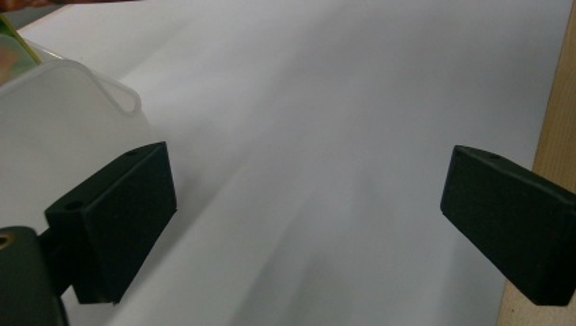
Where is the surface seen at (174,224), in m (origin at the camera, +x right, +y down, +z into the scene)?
(-0.063, 0.034, 0.164)

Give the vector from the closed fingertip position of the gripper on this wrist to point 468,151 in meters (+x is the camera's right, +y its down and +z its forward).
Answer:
(0.042, -0.005, -0.026)

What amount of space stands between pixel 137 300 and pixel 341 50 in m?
0.226

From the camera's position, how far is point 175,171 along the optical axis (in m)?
0.187

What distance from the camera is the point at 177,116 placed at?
22.0 cm

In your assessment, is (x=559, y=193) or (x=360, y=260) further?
(x=360, y=260)

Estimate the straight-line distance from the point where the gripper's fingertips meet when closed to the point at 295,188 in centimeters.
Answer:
6.0

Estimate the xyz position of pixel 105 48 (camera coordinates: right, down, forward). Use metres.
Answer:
(-0.186, -0.117, 0.297)

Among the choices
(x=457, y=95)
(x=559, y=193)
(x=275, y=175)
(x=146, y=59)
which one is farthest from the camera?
(x=146, y=59)

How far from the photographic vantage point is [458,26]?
0.249m

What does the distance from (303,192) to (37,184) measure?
0.120 meters

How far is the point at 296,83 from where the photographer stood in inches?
8.99

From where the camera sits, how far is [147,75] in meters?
0.258

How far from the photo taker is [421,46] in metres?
0.239

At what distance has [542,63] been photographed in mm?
210

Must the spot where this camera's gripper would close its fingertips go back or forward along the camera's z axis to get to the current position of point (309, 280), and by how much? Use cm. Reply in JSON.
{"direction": "forward", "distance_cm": 2.6}

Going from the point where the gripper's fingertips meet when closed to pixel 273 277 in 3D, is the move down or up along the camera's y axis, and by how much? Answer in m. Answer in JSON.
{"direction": "down", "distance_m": 0.052}

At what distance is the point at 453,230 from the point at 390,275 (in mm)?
40

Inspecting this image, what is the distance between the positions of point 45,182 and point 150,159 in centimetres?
7.2

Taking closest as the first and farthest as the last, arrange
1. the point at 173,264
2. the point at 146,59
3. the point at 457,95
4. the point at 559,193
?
the point at 559,193 < the point at 173,264 < the point at 457,95 < the point at 146,59

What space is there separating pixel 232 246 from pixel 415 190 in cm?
10.2

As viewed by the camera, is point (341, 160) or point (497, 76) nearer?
point (341, 160)

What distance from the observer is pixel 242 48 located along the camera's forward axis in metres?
0.267

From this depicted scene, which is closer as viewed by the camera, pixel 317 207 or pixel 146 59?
pixel 317 207

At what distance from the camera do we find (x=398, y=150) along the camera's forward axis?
17.8 centimetres

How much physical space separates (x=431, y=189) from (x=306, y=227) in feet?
0.233

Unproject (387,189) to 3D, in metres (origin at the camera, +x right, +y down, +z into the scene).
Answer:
(0.055, 0.014, 0.162)
